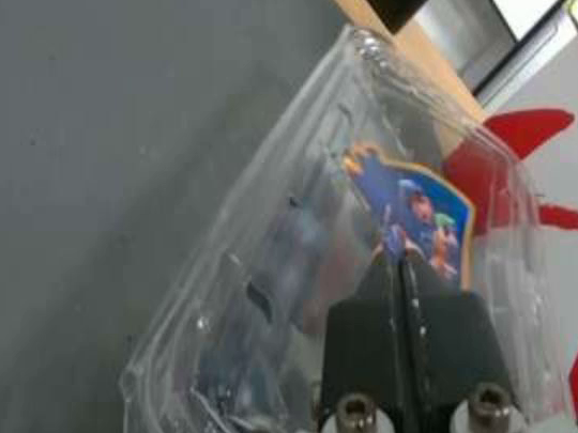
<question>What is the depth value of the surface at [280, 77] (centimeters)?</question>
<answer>26.2 centimeters or so.</answer>
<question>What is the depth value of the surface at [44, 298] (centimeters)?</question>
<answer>11.4 centimeters or so.</answer>
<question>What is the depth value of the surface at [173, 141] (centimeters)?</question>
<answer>17.3 centimeters or so.</answer>
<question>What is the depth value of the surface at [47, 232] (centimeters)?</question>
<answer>12.2 centimeters or so.</answer>
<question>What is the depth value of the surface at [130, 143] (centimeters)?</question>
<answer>15.7 centimeters or so.</answer>
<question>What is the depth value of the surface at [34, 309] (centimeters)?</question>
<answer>11.1 centimeters or so.</answer>
